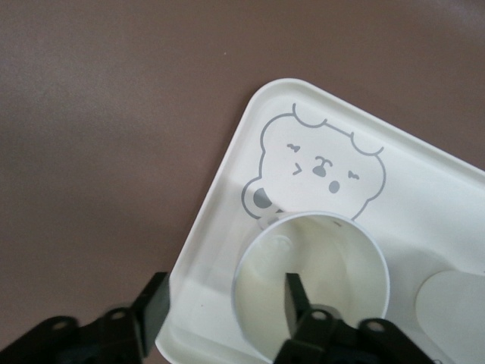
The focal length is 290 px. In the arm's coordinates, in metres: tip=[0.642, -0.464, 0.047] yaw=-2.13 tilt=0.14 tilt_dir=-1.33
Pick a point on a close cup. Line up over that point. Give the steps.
Close cup: at (339, 263)
Where the gripper would land: (224, 271)
Error right in the picture ≈ 0.075 m
Error up in the picture ≈ 0.010 m
Picture right, in the arm's axes = (cos(yaw), sin(yaw)) = (cos(-2.13), sin(-2.13)) = (-0.531, -0.848)
Picture up, in the arm's axes = (-sin(yaw), cos(yaw)) = (0.848, -0.531)
Move = error right × picture right + error up × picture up = 0.075 × (-0.531, -0.848) + 0.010 × (0.848, -0.531) = (-0.031, -0.069) m
New position = tip + move = (0.642, -0.464) + (-0.031, -0.069) = (0.611, -0.533) m
Distance to move = √((-0.031)² + (-0.069)²) = 0.076 m
Lined up already (within 0.02 m)? 0.076 ≥ 0.02, so no
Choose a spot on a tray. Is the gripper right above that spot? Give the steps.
Tray: at (413, 195)
Where the gripper would land: (224, 271)
Error right in the picture ≈ 0.149 m
Error up in the picture ≈ 0.053 m
Picture right, in the arm's axes = (cos(yaw), sin(yaw)) = (cos(-2.13), sin(-2.13)) = (-0.531, -0.848)
Picture up, in the arm's axes = (-sin(yaw), cos(yaw)) = (0.848, -0.531)
Move = error right × picture right + error up × picture up = 0.149 × (-0.531, -0.848) + 0.053 × (0.848, -0.531) = (-0.034, -0.154) m
New position = tip + move = (0.642, -0.464) + (-0.034, -0.154) = (0.608, -0.618) m
Distance to move = √((-0.034)² + (-0.154)²) = 0.158 m
Lined up (within 0.02 m)? 0.158 ≥ 0.02, so no
